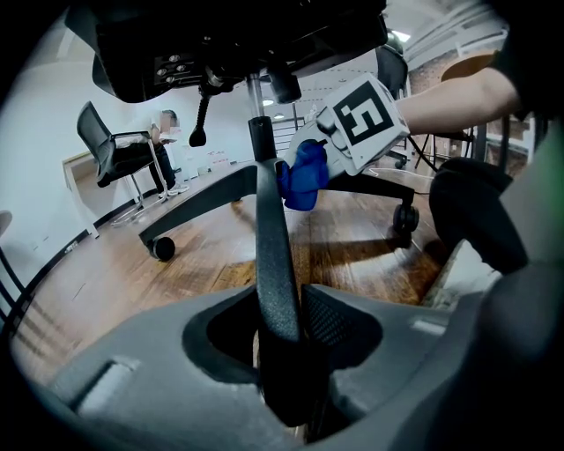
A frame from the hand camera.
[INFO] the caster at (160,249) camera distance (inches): 10
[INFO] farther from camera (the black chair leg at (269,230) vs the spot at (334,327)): black chair leg at (269,230)
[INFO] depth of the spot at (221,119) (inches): 110
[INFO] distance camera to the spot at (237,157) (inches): 139
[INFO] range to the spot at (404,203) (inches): 9
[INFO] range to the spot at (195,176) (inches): 104
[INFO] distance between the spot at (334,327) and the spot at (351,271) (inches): 6
